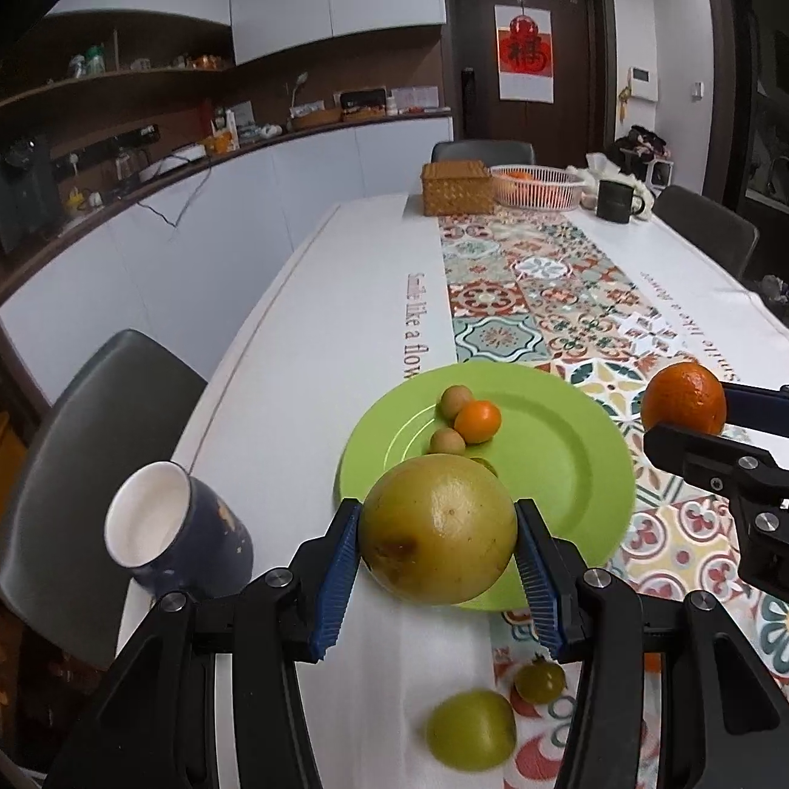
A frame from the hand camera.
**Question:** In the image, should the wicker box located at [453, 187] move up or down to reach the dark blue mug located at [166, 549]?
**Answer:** Down.

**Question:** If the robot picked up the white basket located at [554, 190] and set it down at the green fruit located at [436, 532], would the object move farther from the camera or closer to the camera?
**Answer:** Closer.

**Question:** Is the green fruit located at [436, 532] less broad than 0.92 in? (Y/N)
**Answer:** N.

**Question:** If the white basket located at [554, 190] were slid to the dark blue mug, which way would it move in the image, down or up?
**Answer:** Down.

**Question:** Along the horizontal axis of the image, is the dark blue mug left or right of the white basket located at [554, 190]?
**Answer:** Left.

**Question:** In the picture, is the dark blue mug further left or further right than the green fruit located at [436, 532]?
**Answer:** Left.

